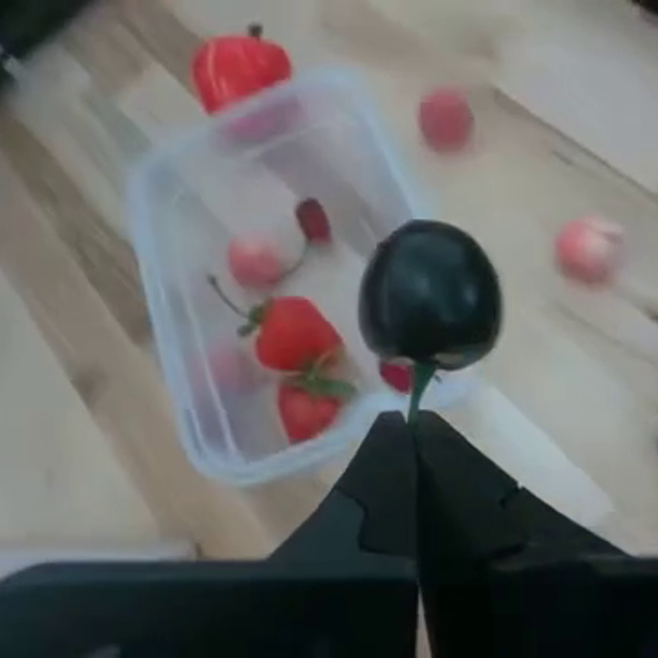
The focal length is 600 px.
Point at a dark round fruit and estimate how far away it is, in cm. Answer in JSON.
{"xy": [430, 293], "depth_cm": 9.7}
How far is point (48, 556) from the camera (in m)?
0.31
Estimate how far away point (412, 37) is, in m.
0.39
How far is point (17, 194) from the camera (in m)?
0.42
